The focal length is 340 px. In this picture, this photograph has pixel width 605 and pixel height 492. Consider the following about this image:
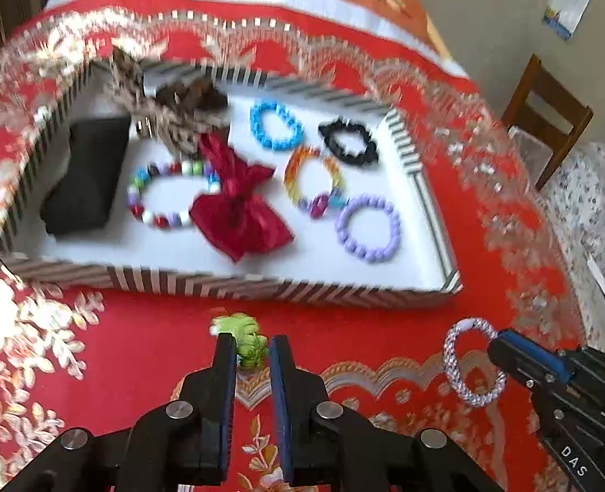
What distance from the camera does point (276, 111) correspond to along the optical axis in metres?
0.331

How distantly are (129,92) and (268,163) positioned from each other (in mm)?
142

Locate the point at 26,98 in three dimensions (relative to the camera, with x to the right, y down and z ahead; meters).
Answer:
(-0.282, -0.166, 0.248)

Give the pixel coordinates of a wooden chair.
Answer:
[542,118]

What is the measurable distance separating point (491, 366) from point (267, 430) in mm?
221

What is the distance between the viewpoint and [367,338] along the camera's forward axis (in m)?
0.243

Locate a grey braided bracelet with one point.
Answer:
[473,360]

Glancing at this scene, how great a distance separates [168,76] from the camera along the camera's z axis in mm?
292

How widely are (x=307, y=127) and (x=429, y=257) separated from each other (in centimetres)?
17.5

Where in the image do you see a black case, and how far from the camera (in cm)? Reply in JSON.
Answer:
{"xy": [86, 175], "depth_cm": 19.3}

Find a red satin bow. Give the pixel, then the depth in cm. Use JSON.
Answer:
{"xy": [235, 213], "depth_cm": 22.7}

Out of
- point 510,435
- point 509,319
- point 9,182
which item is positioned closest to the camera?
point 9,182

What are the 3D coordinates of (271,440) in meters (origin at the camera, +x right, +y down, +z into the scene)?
(-0.016, 0.119, 0.185)

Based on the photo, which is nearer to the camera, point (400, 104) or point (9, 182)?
point (9, 182)

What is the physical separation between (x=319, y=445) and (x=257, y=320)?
157 millimetres

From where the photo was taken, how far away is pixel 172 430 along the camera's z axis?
0.062m

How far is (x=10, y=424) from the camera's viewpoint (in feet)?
0.415

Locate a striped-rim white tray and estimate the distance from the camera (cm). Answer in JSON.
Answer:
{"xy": [166, 284], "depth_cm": 19.0}

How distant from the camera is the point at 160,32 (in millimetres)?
331

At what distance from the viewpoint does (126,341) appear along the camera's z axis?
183 mm

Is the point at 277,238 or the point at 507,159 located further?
the point at 507,159

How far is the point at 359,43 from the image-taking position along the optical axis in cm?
43.7
